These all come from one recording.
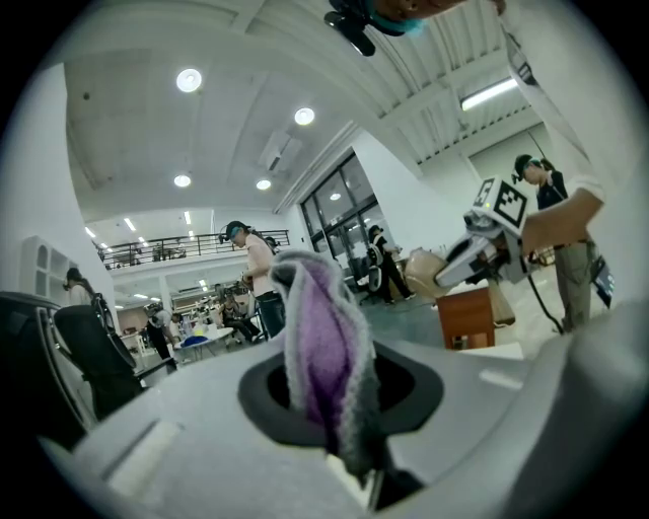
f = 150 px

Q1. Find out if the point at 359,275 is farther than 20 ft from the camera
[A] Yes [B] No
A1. B

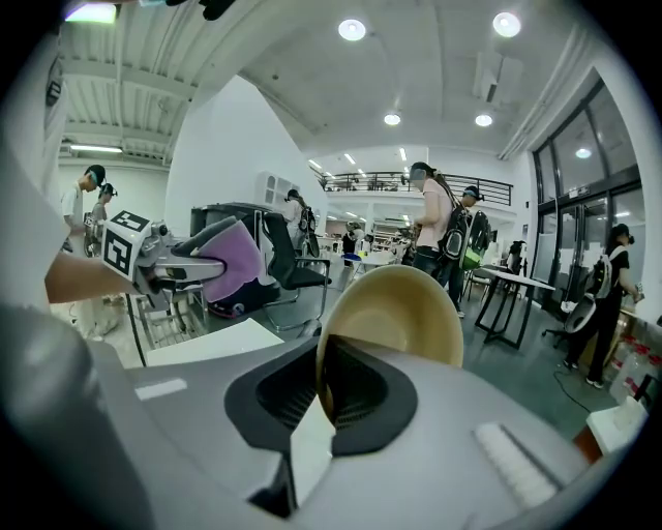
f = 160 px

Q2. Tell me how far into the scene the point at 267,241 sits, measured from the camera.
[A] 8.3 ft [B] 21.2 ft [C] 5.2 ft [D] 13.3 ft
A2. C

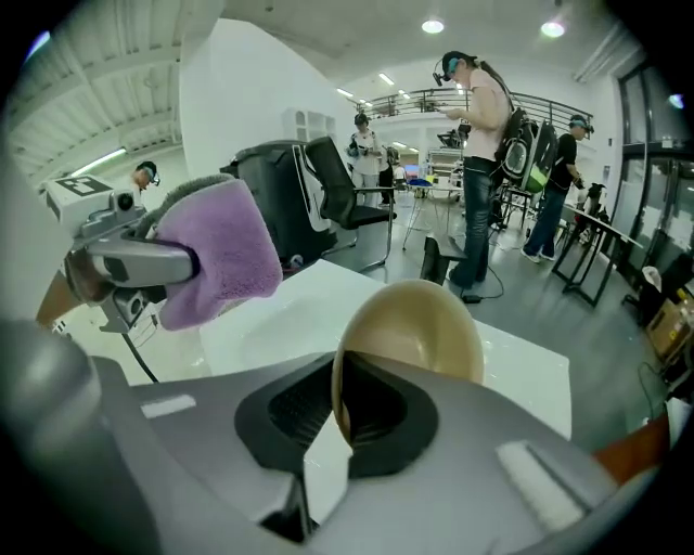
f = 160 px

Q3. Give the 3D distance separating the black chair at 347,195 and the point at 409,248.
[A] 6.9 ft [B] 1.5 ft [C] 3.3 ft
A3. C

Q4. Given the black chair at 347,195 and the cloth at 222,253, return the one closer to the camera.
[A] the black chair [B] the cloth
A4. B

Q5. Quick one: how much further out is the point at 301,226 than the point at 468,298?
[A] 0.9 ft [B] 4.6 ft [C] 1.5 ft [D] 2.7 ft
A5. C

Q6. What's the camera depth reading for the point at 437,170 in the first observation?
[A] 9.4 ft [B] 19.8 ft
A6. A

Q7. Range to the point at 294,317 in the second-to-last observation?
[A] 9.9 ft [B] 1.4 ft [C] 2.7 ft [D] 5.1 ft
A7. D

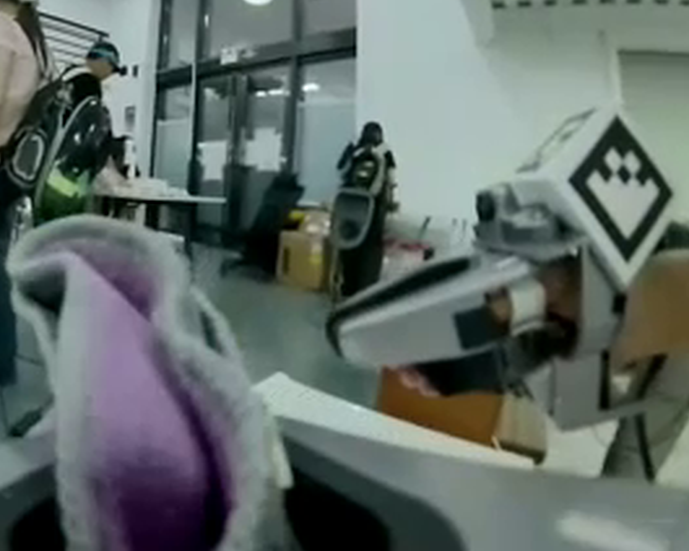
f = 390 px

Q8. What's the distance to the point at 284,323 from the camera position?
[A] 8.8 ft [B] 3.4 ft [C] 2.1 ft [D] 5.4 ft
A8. A

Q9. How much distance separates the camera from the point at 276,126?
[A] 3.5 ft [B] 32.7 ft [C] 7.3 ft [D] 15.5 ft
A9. D

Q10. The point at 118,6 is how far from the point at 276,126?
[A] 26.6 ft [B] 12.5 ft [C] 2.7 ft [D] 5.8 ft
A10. B

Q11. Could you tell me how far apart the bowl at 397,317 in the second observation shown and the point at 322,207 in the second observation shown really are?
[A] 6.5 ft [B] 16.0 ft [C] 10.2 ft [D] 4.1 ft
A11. B

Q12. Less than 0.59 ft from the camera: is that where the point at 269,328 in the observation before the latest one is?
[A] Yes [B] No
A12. B

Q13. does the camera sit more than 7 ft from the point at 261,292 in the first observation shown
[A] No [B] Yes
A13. A

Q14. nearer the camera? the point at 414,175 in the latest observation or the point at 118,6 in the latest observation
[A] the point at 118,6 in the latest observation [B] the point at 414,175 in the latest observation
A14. B

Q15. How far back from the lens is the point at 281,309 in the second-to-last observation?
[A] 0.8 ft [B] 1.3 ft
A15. B

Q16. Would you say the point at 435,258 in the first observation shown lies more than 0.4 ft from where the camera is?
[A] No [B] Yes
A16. B

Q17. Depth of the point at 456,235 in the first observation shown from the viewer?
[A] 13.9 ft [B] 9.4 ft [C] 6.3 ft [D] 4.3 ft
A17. B

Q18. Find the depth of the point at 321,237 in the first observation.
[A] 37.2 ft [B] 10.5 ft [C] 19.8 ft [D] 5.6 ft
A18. C

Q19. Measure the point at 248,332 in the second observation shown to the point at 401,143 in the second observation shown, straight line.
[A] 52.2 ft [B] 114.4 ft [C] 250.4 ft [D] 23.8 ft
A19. D

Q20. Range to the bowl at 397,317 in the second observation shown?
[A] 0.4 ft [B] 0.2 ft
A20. A

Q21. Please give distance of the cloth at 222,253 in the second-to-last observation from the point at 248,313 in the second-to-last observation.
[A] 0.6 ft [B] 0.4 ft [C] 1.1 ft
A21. C

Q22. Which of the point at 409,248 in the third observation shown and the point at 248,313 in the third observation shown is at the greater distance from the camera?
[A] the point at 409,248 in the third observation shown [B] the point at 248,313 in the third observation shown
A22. A

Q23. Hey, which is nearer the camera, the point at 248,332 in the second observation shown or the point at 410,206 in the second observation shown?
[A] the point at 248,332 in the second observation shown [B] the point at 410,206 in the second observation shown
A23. A

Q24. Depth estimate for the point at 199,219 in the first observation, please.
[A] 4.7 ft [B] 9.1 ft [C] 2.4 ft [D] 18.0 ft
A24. D

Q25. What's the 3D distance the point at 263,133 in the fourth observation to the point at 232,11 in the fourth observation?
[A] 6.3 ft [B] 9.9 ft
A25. A

